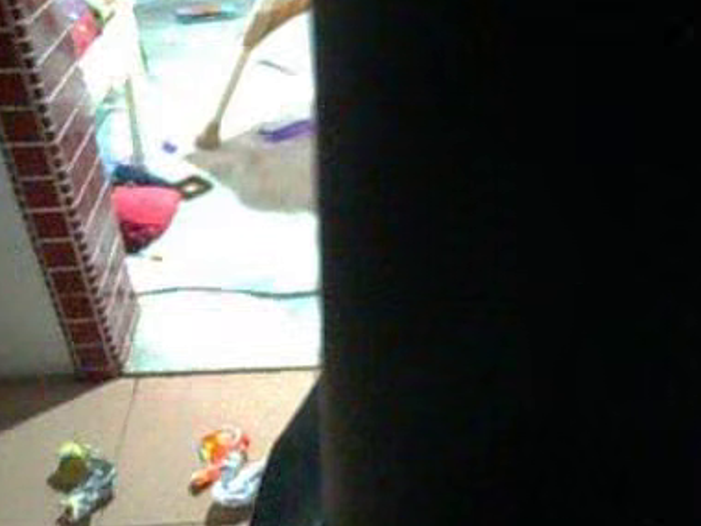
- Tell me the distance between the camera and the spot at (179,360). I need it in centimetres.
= 119
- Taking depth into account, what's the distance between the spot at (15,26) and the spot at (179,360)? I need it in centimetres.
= 55
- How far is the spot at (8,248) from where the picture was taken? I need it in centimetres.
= 102
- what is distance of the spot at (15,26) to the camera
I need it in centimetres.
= 84
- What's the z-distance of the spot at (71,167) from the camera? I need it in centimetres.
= 96
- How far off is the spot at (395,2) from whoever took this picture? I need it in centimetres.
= 5
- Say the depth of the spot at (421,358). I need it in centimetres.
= 6
